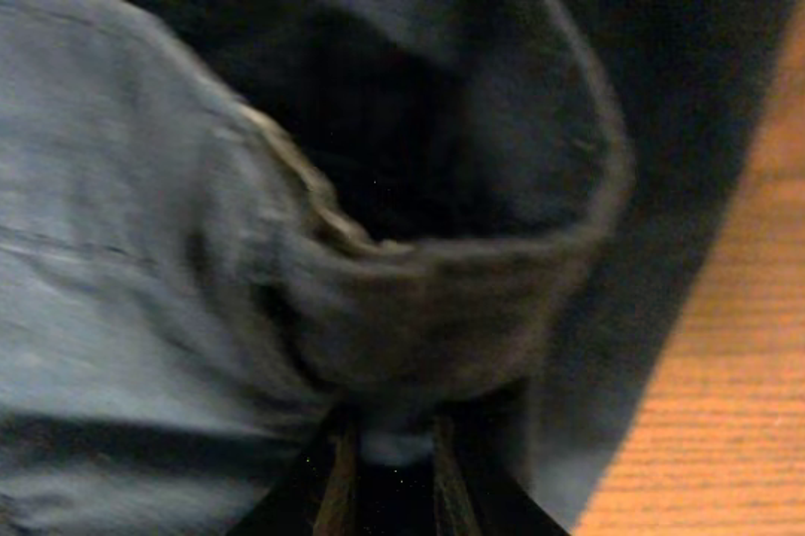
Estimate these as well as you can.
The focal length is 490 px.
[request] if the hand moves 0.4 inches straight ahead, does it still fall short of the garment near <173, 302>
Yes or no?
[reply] Yes.
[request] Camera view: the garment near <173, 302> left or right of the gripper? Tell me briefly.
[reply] Relative to the end effector, the garment near <173, 302> falls on the left.
